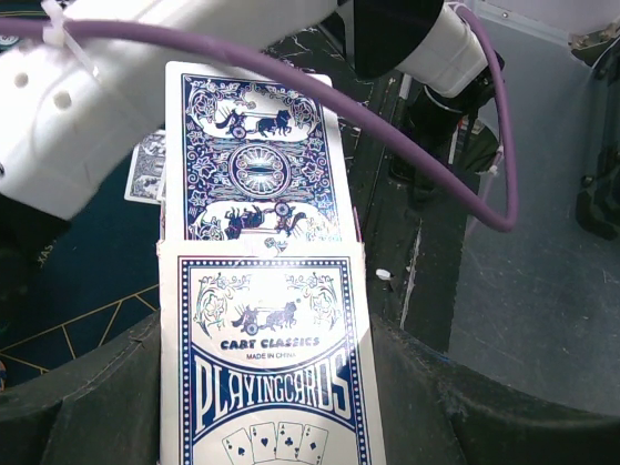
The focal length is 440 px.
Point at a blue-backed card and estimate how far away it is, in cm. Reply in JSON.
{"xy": [256, 172], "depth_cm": 15.0}
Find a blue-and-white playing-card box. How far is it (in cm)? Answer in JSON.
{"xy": [274, 438], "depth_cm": 12.3}
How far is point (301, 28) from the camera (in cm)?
21.9
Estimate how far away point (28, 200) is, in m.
0.204
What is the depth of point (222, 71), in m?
0.160
